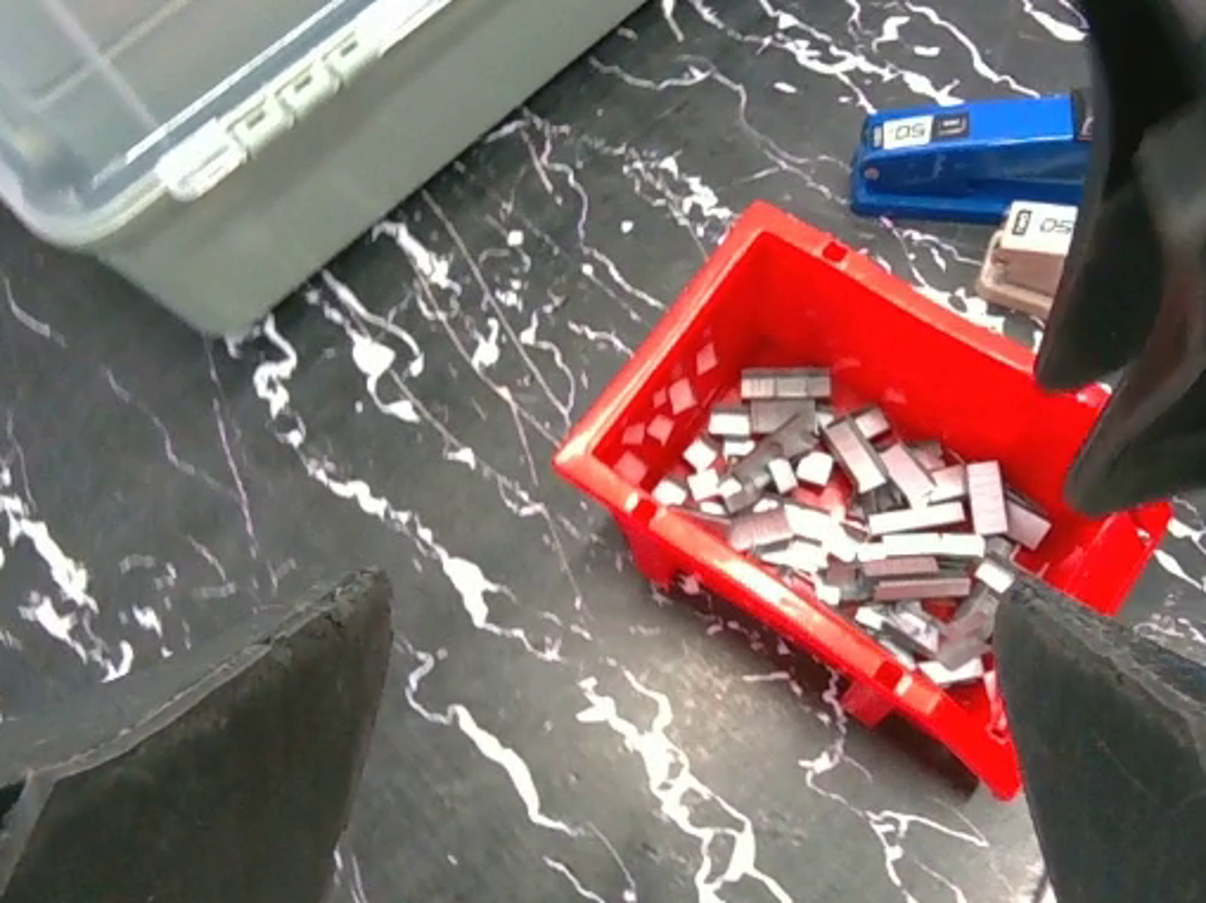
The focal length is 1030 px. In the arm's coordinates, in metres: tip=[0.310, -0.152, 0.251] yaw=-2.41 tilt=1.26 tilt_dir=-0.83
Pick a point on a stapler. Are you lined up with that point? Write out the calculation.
Stapler: at (970, 157)
Going straight down, the gripper lands at: (713, 771)
Gap right in the picture: about 0.104 m
Gap up in the picture: about 0.234 m
Picture right, in the arm's axes = (cos(yaw), sin(yaw)) = (cos(-2.41), sin(-2.41)) = (-0.744, -0.668)
Picture up, in the arm's axes = (-sin(yaw), cos(yaw)) = (0.668, -0.744)
Move = gap right * picture right + gap up * picture up = 0.104 * (-0.744, -0.668) + 0.234 * (0.668, -0.744) = (0.079, -0.244) m
New position = tip + move = (0.310, -0.152) + (0.079, -0.244) = (0.389, -0.396) m
Distance to move = sqrt(0.079^2 + (-0.244)^2) = 0.256 m
Lined up (within 0.02 m)? 0.256 >= 0.02, so no
